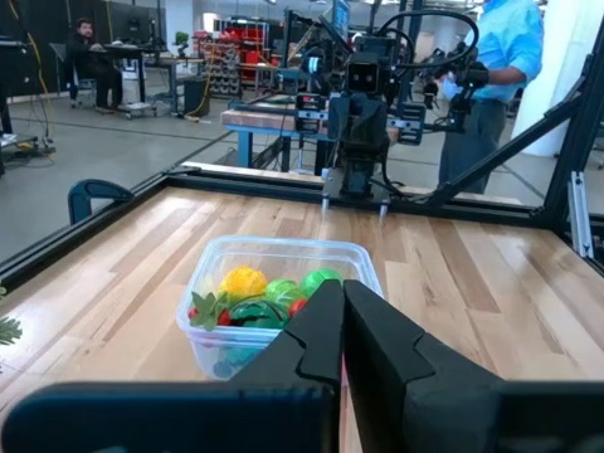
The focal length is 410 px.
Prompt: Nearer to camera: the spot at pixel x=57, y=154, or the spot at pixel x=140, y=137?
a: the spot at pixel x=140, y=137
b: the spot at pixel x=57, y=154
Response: b

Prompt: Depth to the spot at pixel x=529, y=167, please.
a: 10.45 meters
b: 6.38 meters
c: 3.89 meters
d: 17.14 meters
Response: c

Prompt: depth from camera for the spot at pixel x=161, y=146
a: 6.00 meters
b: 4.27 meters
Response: b

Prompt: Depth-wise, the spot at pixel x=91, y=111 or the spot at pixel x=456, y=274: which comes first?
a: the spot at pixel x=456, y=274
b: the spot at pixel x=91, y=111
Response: a

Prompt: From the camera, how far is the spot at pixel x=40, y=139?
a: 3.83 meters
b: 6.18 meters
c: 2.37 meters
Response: a

